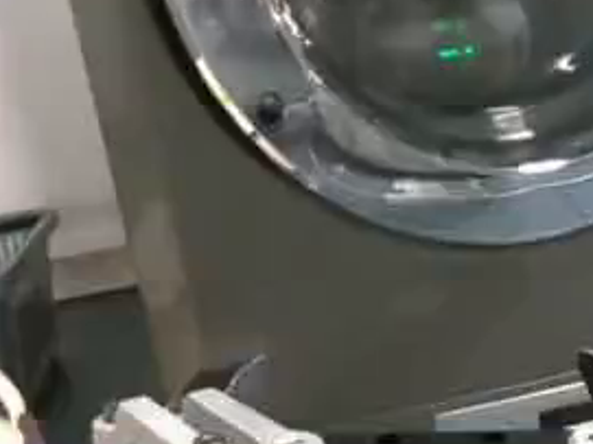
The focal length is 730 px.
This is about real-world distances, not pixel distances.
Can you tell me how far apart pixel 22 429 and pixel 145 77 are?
0.864 ft

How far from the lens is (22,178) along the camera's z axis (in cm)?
134.0

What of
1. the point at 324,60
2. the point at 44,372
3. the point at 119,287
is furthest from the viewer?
the point at 119,287

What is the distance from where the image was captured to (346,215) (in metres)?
0.55

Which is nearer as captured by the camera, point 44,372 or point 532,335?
point 532,335

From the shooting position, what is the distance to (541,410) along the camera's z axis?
64.0 cm

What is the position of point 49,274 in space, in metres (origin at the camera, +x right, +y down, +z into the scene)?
(-0.348, 0.075, 1.097)

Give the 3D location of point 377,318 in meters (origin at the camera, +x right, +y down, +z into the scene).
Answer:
(0.070, 0.080, 0.605)

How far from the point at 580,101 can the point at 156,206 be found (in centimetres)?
34.4

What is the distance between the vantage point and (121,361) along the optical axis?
42.29 inches

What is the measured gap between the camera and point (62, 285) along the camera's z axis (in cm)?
135.8

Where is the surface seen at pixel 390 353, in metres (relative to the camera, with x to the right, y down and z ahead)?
(0.082, 0.112, 0.615)

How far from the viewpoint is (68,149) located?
134.1 cm

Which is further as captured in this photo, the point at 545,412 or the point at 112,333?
the point at 112,333

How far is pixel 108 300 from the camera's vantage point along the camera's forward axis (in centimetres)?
131.3

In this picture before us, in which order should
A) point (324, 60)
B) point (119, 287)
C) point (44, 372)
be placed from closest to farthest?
point (324, 60) < point (44, 372) < point (119, 287)

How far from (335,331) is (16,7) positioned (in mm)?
946

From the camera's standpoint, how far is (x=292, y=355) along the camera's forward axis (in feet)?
2.00

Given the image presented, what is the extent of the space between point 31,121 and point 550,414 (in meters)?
1.03

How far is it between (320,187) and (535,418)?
30.7 centimetres

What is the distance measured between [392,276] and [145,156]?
0.709ft

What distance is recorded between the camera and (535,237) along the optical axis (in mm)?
559
